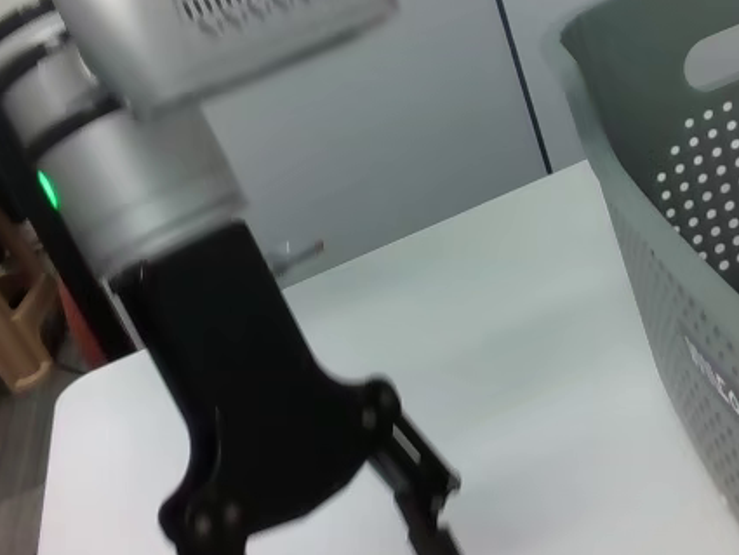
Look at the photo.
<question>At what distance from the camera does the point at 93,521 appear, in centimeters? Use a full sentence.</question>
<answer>The estimated depth of the point at 93,521 from the camera is 63.0 centimeters.</answer>
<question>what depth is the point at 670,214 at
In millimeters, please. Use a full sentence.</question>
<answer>Along the camera's viewing axis, the point at 670,214 is 533 millimeters out.</answer>
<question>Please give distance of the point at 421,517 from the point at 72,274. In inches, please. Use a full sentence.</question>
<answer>The point at 421,517 and the point at 72,274 sit about 39.0 inches from each other.</answer>
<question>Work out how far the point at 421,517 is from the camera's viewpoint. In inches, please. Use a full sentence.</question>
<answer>The distance from the camera to the point at 421,517 is 16.6 inches.</answer>
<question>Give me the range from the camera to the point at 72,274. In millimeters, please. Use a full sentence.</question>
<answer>From where the picture was taken, the point at 72,274 is about 1326 millimeters away.</answer>
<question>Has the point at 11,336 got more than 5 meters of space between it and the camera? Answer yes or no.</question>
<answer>No.</answer>
